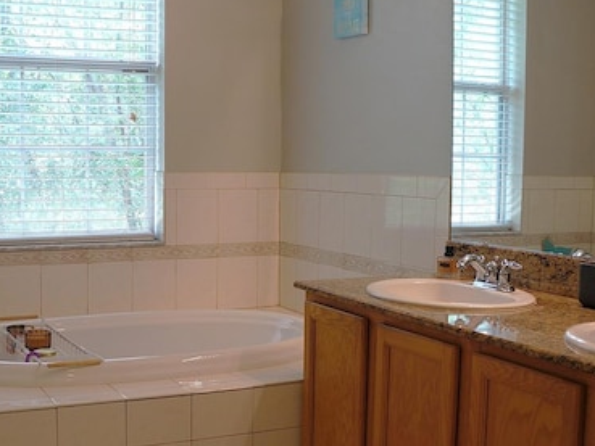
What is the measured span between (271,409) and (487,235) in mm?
912

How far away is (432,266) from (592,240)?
29.5 inches

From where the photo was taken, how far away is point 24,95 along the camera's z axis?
3.71 metres

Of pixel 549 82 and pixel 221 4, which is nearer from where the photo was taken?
pixel 549 82

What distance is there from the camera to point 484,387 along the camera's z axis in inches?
82.1

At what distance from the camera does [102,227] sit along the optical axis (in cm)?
393

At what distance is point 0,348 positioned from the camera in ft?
11.2

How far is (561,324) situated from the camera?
7.13ft

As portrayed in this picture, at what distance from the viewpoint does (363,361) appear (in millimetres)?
2518

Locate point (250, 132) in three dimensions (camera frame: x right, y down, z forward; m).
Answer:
(-0.22, -0.43, 4.14)

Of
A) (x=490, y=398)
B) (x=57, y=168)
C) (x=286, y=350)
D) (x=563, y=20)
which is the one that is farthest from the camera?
(x=57, y=168)

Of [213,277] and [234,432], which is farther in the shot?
[213,277]

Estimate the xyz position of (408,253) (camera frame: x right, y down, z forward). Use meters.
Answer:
(0.41, 0.11, 3.30)

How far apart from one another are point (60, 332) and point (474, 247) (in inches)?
67.8

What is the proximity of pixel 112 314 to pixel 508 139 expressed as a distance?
6.08ft

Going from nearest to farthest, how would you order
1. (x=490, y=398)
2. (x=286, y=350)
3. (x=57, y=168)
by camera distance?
(x=490, y=398) → (x=286, y=350) → (x=57, y=168)

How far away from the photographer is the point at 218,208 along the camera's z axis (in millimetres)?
4104

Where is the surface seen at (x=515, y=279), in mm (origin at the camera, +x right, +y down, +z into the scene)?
(671, 175, 2781)

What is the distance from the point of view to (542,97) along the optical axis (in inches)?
107

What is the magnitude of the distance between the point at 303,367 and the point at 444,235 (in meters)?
0.69

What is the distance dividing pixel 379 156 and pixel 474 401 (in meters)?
1.52

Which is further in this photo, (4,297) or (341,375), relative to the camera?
(4,297)

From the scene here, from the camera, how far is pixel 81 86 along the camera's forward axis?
12.6ft
